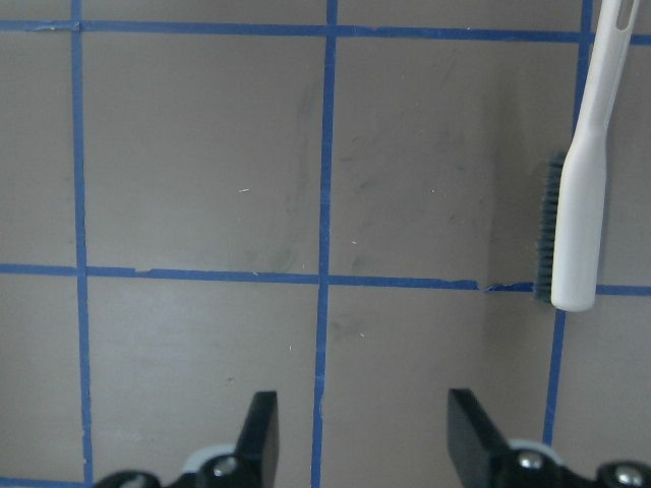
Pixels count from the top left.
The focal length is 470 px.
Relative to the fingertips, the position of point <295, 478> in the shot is lower.
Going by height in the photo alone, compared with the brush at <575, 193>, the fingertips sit lower.
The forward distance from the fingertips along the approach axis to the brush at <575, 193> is 24.8 centimetres.
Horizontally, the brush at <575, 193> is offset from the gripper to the right.
